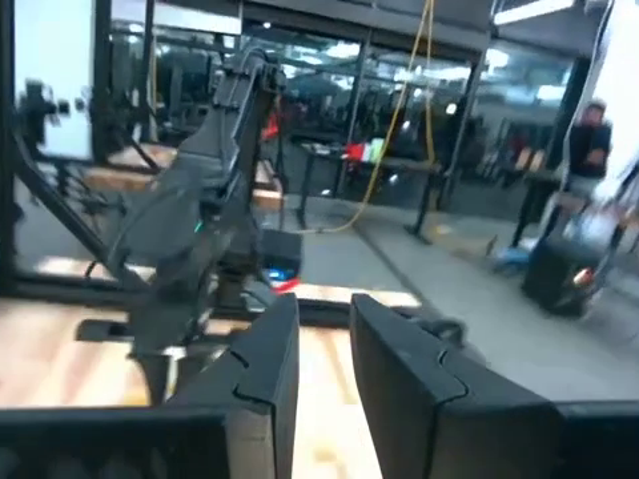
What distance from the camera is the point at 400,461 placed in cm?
7.5

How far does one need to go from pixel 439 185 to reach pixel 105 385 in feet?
15.508

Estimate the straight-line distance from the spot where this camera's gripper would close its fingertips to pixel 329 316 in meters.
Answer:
0.682

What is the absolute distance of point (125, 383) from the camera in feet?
1.721

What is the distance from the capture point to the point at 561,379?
2.426 meters

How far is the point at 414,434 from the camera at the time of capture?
68mm

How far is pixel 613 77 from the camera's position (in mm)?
4318

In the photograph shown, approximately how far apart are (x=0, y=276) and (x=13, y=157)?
185 mm

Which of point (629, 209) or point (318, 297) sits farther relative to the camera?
point (629, 209)

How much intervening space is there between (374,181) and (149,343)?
4.559m

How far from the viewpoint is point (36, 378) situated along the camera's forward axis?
1.638ft

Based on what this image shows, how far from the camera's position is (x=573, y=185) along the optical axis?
369.9 centimetres

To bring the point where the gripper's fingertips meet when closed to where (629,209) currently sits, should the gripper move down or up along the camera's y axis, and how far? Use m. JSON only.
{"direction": "up", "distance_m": 0.231}

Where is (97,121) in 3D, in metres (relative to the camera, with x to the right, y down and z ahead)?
(-0.946, -0.503, 1.782)

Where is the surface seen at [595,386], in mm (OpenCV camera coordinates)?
(1495, 798, 2439)

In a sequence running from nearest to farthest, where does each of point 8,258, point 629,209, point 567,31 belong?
point 8,258 → point 629,209 → point 567,31

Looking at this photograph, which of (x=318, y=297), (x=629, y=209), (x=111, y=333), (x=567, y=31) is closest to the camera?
(x=111, y=333)

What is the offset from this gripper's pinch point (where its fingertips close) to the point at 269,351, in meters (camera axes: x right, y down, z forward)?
(-0.012, 0.002, -0.035)

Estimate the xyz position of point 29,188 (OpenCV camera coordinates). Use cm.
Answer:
(-42.9, -7.6, 61.2)

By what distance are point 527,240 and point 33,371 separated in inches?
172.26

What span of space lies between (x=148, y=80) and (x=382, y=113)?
7.735 feet

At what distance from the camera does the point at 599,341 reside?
3022 mm

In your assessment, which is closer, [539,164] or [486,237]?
[539,164]

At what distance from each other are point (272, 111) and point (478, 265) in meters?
3.906

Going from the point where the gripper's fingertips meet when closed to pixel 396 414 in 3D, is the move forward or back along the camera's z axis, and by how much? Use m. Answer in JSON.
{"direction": "back", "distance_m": 0.034}

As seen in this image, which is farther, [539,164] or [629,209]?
[539,164]

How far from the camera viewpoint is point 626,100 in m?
4.154
